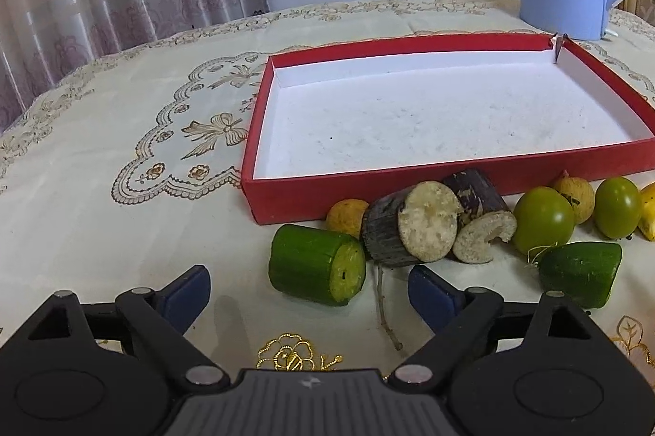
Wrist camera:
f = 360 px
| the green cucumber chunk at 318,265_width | 4.3 cm |
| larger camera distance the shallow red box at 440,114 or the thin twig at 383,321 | the shallow red box |
